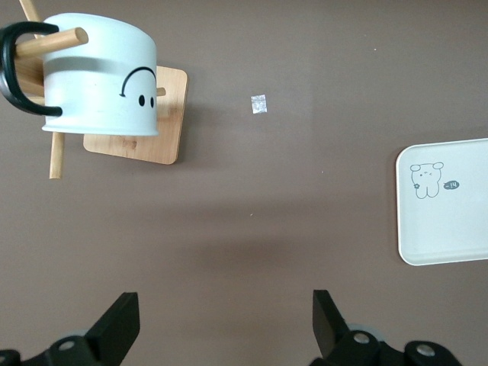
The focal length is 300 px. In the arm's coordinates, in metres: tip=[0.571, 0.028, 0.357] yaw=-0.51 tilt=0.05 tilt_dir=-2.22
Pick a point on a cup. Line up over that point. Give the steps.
Cup: pixel (99, 81)
Going straight down, the gripper lands at: (242, 193)
Gap right in the image ~ -0.098 m
Gap up in the image ~ 0.133 m
Image right, in the arm's axes = (cos(yaw), sin(yaw)) = (cos(-0.51), sin(-0.51)) = (0.873, -0.488)
Image up, in the arm's axes = (-sin(yaw), cos(yaw)) = (0.488, 0.873)
Move = gap right * image right + gap up * image up = -0.098 * (0.873, -0.488) + 0.133 * (0.488, 0.873) = (-0.021, 0.164) m
New position = tip + move = (0.571, 0.028) + (-0.021, 0.164) = (0.550, 0.192) m
Distance to move = sqrt((-0.021)**2 + 0.164**2) = 0.165 m
Lined up before the move (within 0.02 m)? 0.165 >= 0.02, so no
